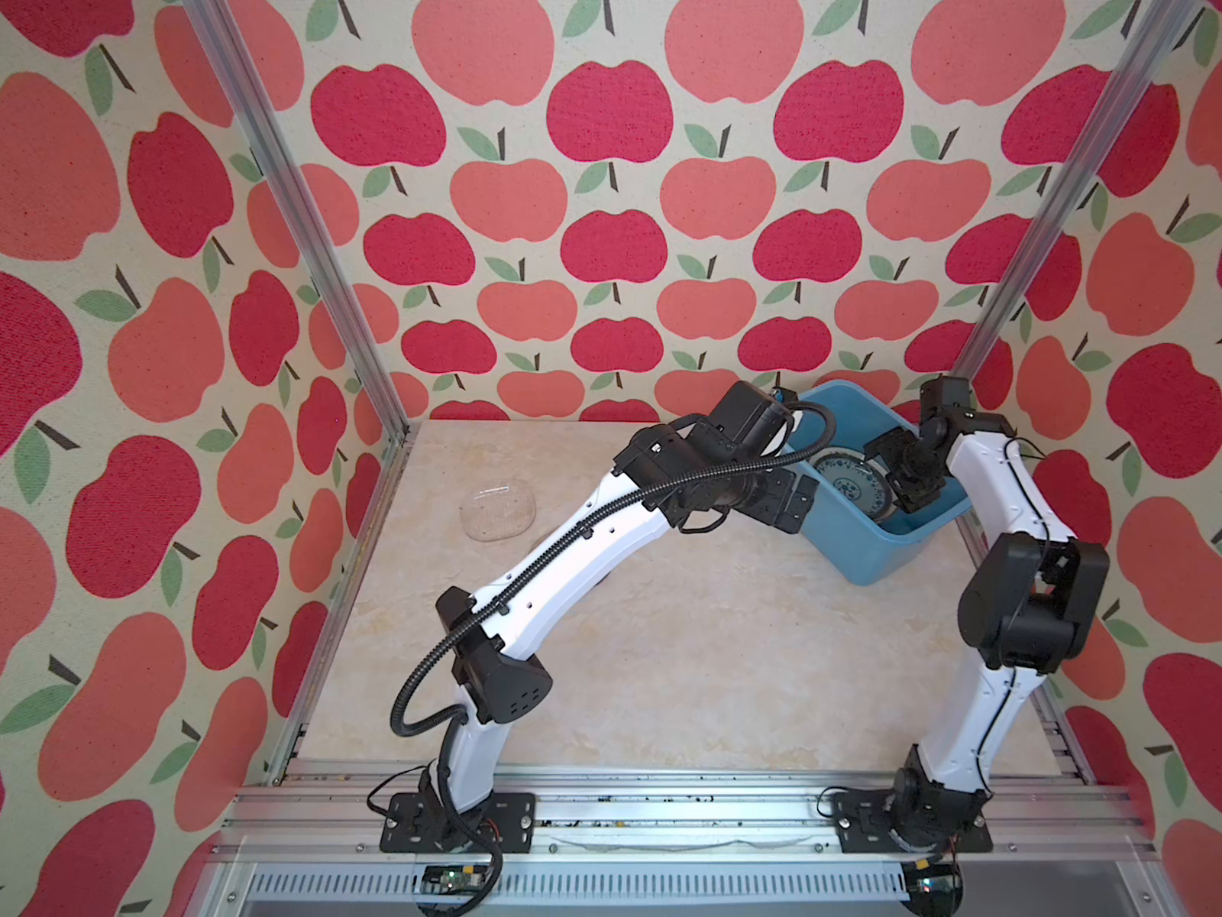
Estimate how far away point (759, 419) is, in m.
0.523
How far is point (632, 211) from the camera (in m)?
0.932
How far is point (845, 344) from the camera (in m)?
1.124
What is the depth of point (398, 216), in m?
0.915
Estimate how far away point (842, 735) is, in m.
0.833
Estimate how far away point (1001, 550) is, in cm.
53.2
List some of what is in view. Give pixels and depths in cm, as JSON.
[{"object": "aluminium base rail", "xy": [764, 837], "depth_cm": 74.6}]
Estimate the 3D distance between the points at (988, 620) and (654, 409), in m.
0.821
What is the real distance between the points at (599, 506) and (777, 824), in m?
0.582
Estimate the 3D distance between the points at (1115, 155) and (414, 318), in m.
1.161
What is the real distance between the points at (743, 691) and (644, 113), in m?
0.887
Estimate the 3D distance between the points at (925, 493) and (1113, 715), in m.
0.405
